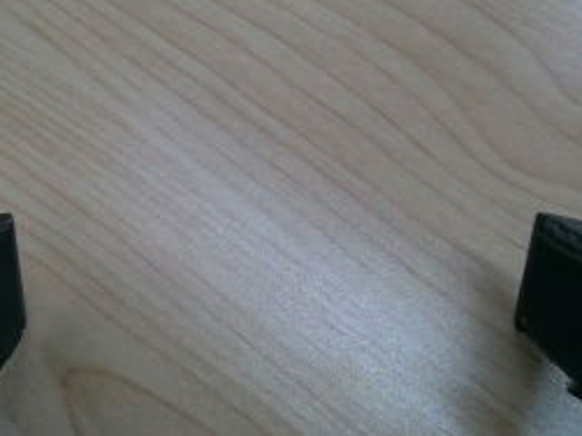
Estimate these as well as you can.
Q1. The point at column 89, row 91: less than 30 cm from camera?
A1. yep

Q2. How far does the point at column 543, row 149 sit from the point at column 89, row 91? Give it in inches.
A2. 4.3 in

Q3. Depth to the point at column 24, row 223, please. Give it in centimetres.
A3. 10.6 cm

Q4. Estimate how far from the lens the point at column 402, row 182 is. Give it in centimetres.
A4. 11.6 cm

